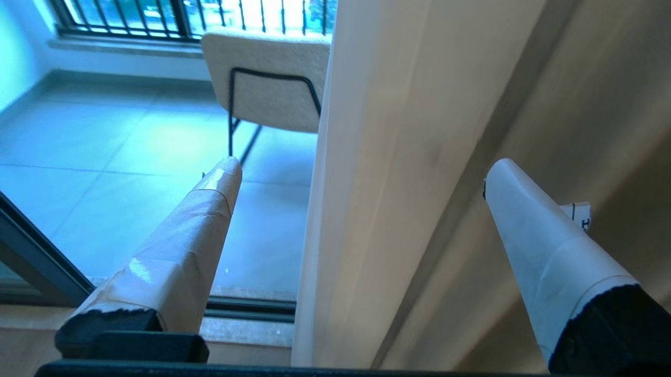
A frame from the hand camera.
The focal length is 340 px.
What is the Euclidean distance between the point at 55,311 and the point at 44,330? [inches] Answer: 2.6 in or so.
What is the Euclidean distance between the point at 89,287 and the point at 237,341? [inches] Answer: 25.0 in or so.
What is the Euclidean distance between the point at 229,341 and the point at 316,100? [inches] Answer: 37.8 in or so.
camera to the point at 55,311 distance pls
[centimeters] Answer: Close to 122.1 cm.
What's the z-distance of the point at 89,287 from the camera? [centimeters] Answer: Estimated at 130.0 cm.
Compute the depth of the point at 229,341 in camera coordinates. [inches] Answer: Roughly 47.5 in from the viewpoint.
